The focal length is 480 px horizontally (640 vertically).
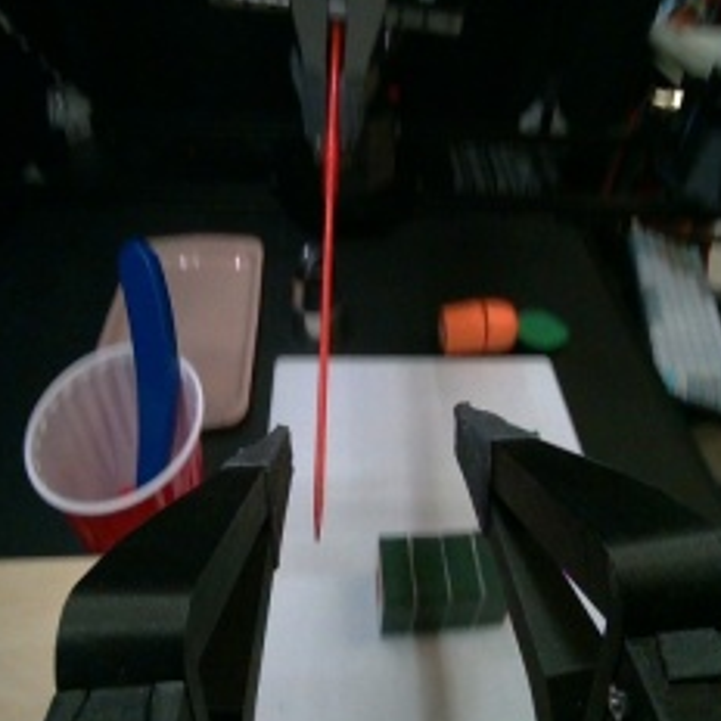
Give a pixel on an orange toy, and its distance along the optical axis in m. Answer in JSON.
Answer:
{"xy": [501, 327], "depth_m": 0.516}

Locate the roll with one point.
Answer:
[439,582]

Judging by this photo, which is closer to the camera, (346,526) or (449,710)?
(449,710)

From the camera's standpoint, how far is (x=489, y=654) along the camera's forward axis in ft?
1.04

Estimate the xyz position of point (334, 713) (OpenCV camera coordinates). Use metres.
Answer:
(-0.016, 0.161, 0.291)

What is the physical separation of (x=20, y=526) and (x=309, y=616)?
23.9 cm

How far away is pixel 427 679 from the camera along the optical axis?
0.30 metres

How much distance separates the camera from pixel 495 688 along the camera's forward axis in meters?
0.30

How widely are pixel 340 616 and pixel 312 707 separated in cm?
5.1

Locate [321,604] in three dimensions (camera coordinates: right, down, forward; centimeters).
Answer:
(-2.8, 13.0, 33.9)

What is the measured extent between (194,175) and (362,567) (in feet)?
1.97

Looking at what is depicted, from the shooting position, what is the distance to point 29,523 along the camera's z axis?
38.0 cm

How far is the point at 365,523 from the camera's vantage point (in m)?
0.39

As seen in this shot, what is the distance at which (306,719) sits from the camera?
0.29 m

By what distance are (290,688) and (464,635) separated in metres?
0.12

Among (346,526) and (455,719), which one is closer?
(455,719)

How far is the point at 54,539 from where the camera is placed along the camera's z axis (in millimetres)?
371

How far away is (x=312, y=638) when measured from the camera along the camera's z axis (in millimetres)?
322

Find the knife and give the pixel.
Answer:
[327,271]
